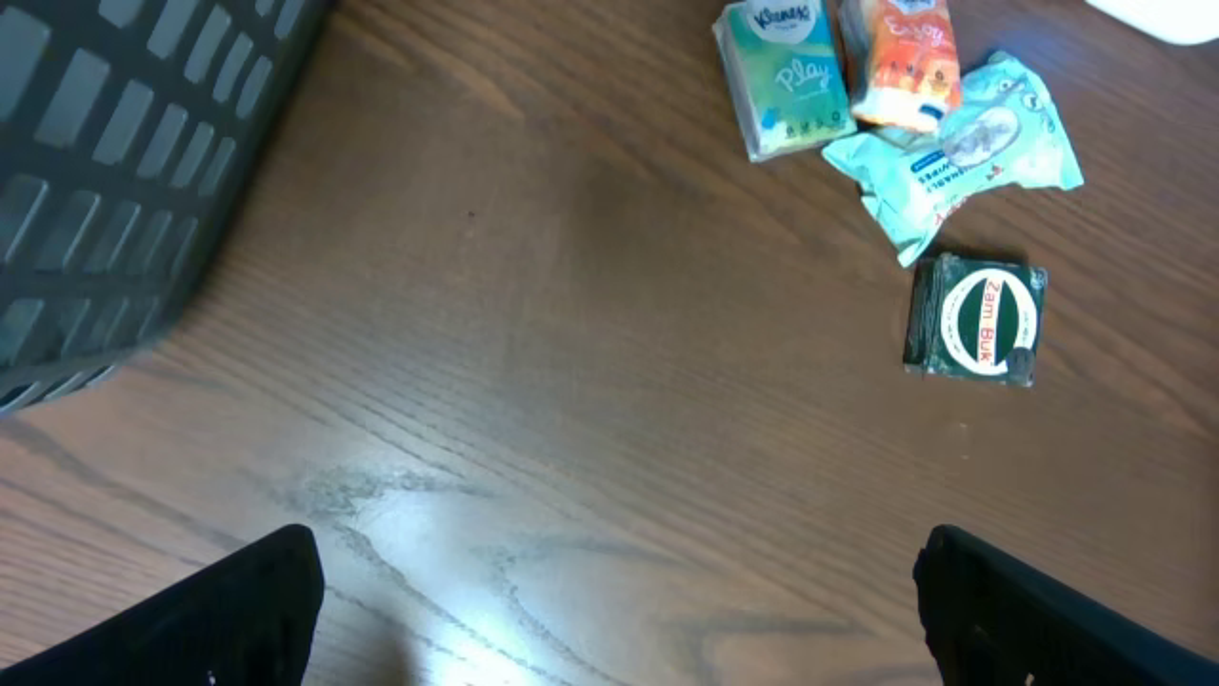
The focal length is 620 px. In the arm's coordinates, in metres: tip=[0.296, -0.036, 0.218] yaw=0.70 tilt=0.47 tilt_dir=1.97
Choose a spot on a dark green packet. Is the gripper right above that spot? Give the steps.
Dark green packet: at (979, 298)
Going straight down, the gripper lands at: (547, 404)
Error right in the image ≈ 0.224 m
Error up in the image ≈ 0.057 m
Image right, in the arm's axes = (cos(yaw), sin(yaw)) = (cos(0.70), sin(0.70)) = (0.765, 0.644)
Image up, in the arm's axes = (-sin(yaw), cos(yaw)) = (-0.644, 0.765)
Move = error right × image right + error up × image up = 0.224 × (0.765, 0.644) + 0.057 × (-0.644, 0.765) = (0.135, 0.188) m
Target = tip + move = (0.296, -0.036) + (0.135, 0.188) = (0.431, 0.152) m
Length of the move = √(0.135² + 0.188²) = 0.231 m
Lined up (within 0.02 m)? 0.231 ≥ 0.02, so no
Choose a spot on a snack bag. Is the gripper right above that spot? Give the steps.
Snack bag: at (899, 39)
Going straight down, the gripper lands at: (547, 404)
Error right in the image ≈ 0.164 m
Error up in the image ≈ 0.179 m
Image right, in the arm's axes = (cos(yaw), sin(yaw)) = (cos(0.70), sin(0.70)) = (0.765, 0.644)
Image up, in the arm's axes = (-sin(yaw), cos(yaw)) = (-0.644, 0.765)
Move = error right × image right + error up × image up = 0.164 × (0.765, 0.644) + 0.179 × (-0.644, 0.765) = (0.010, 0.243) m
Target = tip + move = (0.296, -0.036) + (0.010, 0.243) = (0.306, 0.207) m
Length of the move = √(0.010² + 0.243²) = 0.243 m
Lined up (within 0.02 m)? 0.243 ≥ 0.02, so no
